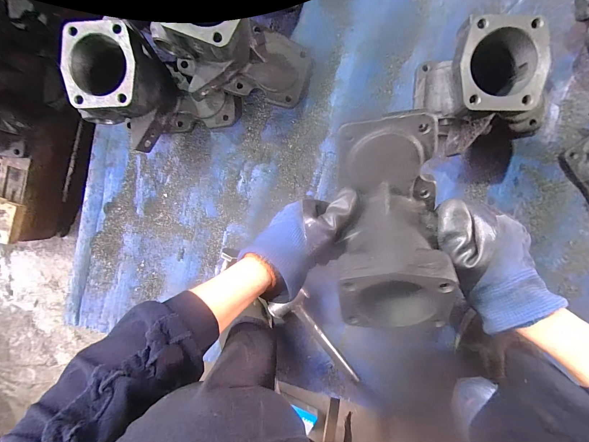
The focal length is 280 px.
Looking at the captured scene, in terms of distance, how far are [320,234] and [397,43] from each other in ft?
1.151

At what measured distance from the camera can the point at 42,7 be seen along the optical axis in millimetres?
452

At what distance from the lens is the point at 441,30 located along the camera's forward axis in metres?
0.422

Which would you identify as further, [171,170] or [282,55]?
[171,170]

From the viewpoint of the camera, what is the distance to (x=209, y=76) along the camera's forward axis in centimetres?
36.7

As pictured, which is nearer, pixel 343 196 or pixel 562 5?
pixel 343 196

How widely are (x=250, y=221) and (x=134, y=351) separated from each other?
0.937ft

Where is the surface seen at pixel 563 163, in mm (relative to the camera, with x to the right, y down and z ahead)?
(417, -90, 426)

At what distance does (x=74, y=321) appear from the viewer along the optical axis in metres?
0.514

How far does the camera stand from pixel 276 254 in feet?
0.903

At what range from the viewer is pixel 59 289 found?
0.658 metres

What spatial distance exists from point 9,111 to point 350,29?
575 mm

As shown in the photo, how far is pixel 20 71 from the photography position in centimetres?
44.8

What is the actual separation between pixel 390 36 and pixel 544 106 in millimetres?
255

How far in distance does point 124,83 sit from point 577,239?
2.290 ft

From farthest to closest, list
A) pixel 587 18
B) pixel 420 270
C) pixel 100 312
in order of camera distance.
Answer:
pixel 100 312 → pixel 587 18 → pixel 420 270

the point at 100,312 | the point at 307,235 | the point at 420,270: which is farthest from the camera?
the point at 100,312

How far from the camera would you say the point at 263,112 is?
0.457 m

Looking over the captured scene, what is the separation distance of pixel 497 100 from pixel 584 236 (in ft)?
1.032

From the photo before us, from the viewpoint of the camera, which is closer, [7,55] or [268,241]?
[268,241]

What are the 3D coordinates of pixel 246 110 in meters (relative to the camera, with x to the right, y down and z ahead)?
(-0.080, -0.183, 0.457)

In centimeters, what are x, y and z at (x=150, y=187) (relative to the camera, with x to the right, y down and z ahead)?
(-25.0, -5.8, 47.8)

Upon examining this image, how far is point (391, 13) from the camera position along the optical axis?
1.404 feet
